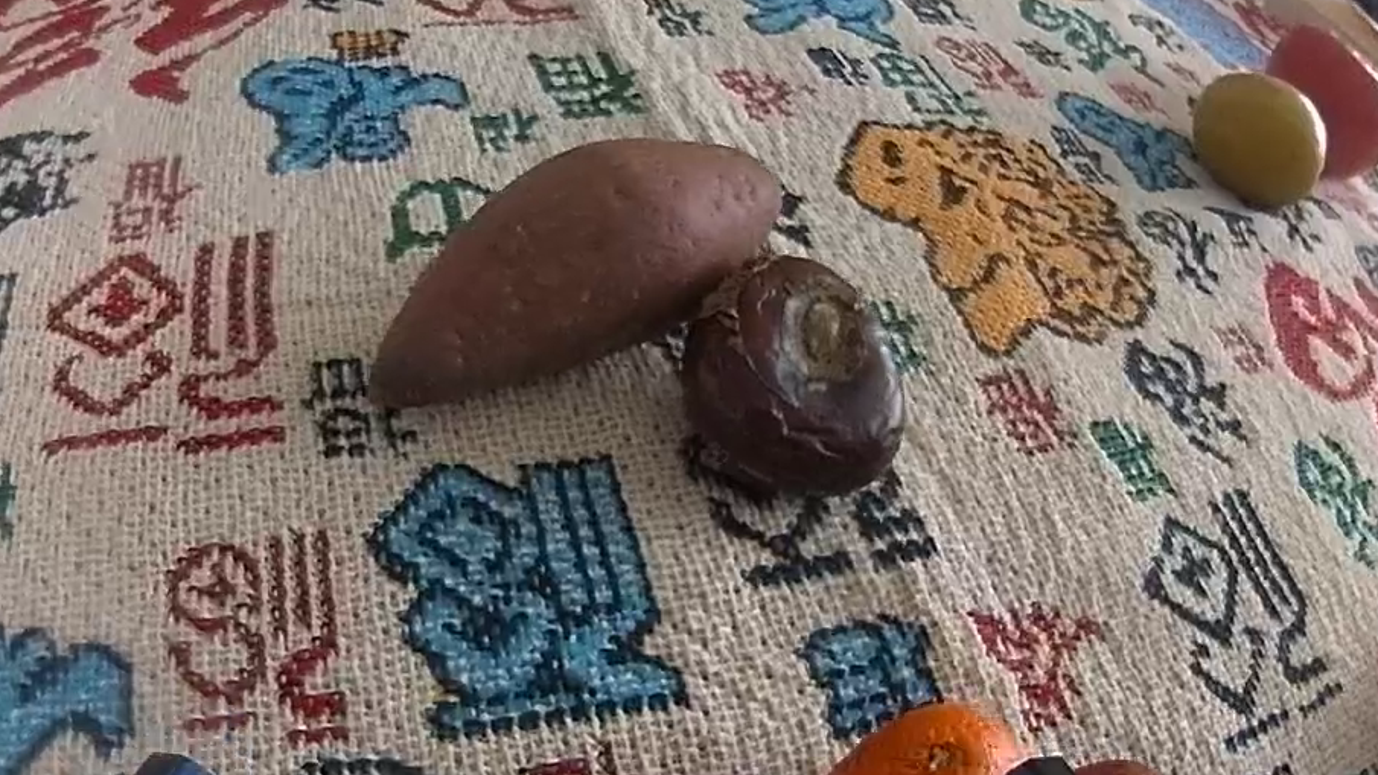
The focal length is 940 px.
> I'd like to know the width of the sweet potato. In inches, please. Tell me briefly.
Somewhere near 1.4 inches.
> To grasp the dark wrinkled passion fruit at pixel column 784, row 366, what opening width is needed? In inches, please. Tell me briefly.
Roughly 1.5 inches.
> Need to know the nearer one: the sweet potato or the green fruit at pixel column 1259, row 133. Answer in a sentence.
That's the sweet potato.
